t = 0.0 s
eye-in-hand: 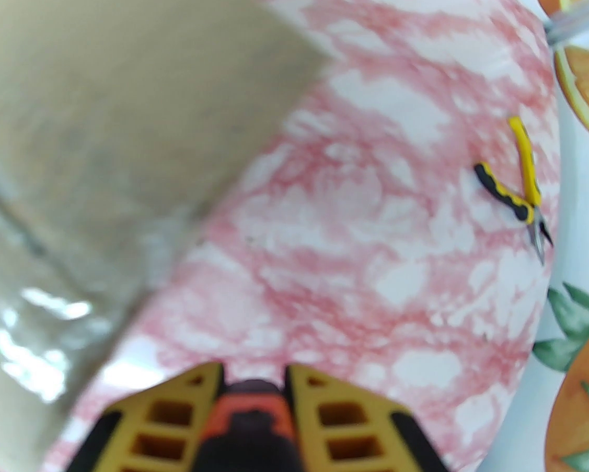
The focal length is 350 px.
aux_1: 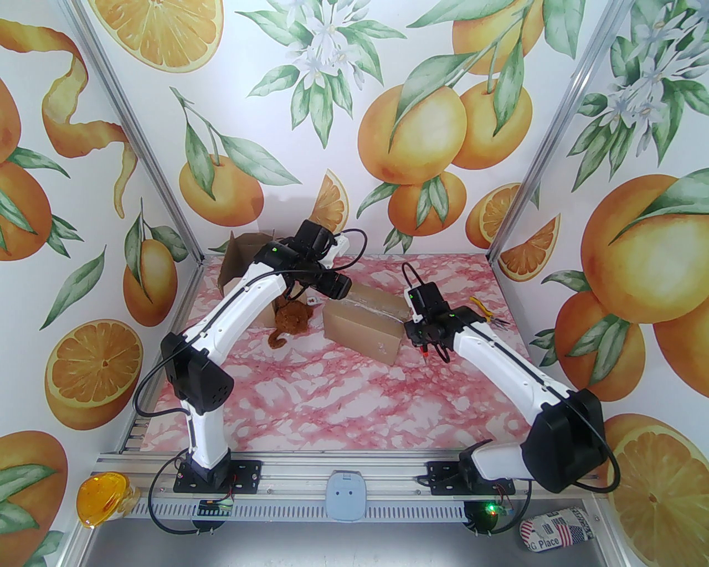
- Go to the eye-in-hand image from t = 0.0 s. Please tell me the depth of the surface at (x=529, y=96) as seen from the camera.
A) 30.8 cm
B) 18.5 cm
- A) 30.8 cm
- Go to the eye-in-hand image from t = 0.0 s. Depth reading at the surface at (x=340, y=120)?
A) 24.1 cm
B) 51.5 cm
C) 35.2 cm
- A) 24.1 cm
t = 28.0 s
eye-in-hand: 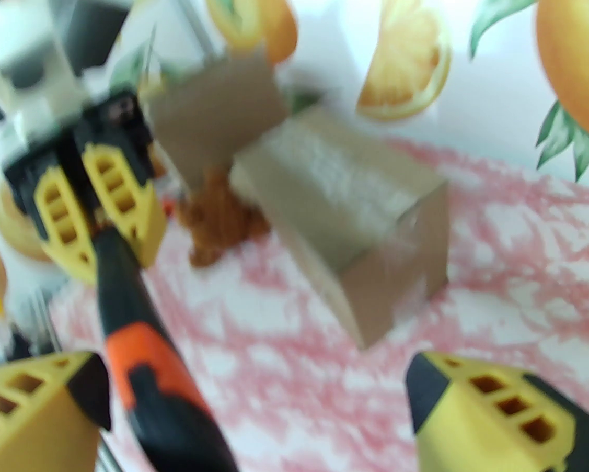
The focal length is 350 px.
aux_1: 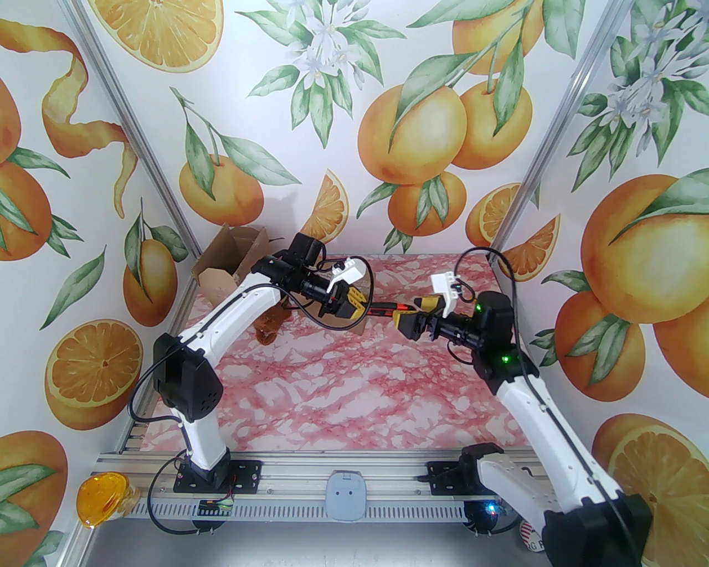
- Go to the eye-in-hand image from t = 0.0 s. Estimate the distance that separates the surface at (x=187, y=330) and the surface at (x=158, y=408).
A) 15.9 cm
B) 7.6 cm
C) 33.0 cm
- A) 15.9 cm
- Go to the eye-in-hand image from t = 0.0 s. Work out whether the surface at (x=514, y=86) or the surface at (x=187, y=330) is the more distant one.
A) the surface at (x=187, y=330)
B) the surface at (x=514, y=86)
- B) the surface at (x=514, y=86)
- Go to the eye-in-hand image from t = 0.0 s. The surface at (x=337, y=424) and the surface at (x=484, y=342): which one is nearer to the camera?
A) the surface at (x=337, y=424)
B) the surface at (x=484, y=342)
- A) the surface at (x=337, y=424)
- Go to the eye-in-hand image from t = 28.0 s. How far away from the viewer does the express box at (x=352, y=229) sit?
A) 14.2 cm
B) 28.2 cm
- B) 28.2 cm
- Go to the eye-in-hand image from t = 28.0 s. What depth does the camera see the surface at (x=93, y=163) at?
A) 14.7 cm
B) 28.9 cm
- A) 14.7 cm
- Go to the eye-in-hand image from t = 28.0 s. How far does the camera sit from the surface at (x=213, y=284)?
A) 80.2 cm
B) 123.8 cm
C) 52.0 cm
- C) 52.0 cm
